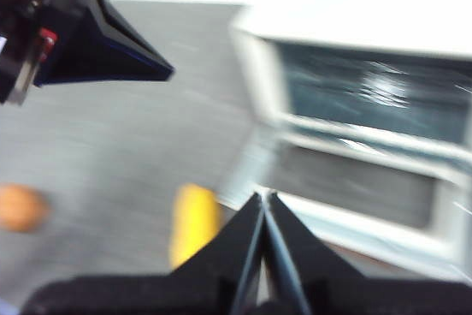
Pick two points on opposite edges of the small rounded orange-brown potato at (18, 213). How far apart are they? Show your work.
True size ≈ 6.7 cm
Edges: (18, 184), (18, 231)
Size in pixels = 231 - 184 = 47 px
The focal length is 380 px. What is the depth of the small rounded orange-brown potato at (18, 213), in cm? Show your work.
Depth = focal length × true size / size in pixels = 380 × 6.7 / 47 = 54.2 cm
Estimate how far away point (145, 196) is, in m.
0.574
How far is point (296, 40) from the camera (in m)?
0.457
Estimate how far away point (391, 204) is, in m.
0.498
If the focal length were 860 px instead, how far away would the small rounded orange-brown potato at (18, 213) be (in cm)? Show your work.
Depth = focal length × true size / size in pixels = 860 × 6.7 / 47 = 122.6 cm
